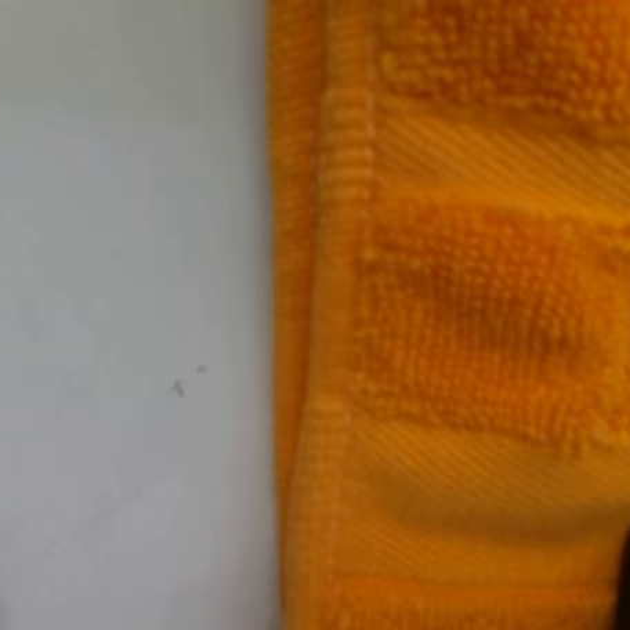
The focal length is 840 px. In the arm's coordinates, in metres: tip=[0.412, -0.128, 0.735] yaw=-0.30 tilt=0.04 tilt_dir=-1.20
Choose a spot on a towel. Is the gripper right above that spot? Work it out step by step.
Towel: at (491, 162)
Going straight down, the gripper lands at: (286, 543)
Error right in the picture ≈ 0.021 m
Error up in the picture ≈ 0.056 m
Picture right, in the arm's axes = (cos(yaw), sin(yaw)) = (cos(-0.30), sin(-0.30)) = (0.955, -0.296)
Picture up, in the arm's axes = (-sin(yaw), cos(yaw)) = (0.296, 0.955)
Move = error right · picture right + error up · picture up = 0.021 · (0.955, -0.296) + 0.056 · (0.296, 0.955) = (0.037, 0.047) m
New position = tip + move = (0.412, -0.128) + (0.037, 0.047) = (0.449, -0.081) m
Distance to move = √(0.037² + 0.047²) = 0.060 m
Lined up (within 0.02 m)? 0.060 ≥ 0.02, so no
